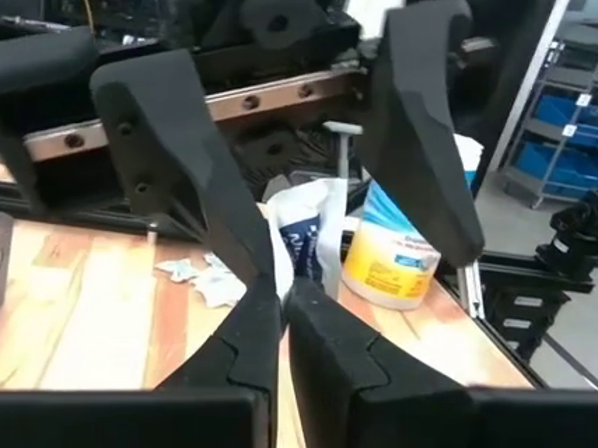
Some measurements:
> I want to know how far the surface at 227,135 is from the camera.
16.3 cm.
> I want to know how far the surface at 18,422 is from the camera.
3.3 cm.
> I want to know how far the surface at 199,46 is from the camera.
15.3 cm.
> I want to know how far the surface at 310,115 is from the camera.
16.8 cm.
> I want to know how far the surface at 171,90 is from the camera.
14.0 cm.
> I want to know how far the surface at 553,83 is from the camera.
428.9 cm.
